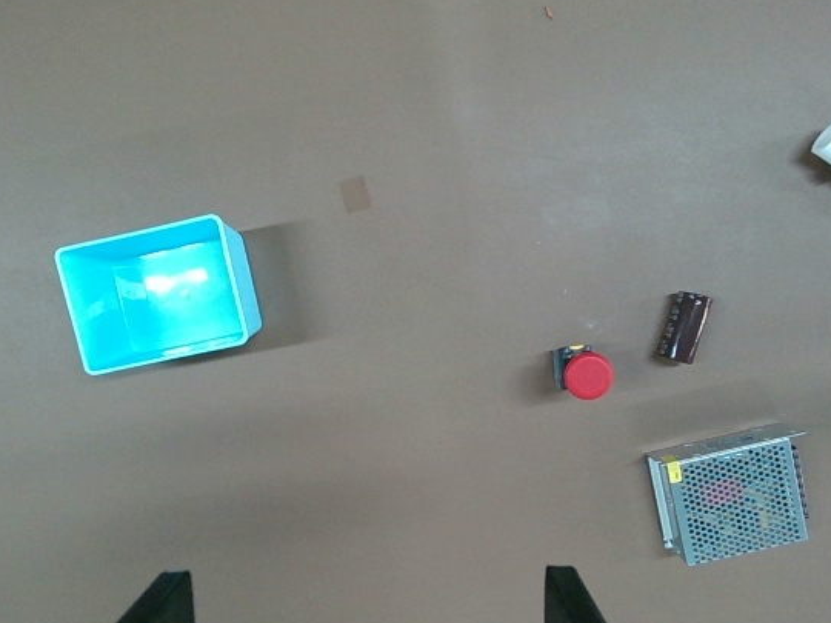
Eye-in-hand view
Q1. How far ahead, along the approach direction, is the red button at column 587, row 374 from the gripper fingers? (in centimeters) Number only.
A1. 31

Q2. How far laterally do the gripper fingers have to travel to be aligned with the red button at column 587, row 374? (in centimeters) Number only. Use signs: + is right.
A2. +15

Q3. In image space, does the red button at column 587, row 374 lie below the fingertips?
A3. no

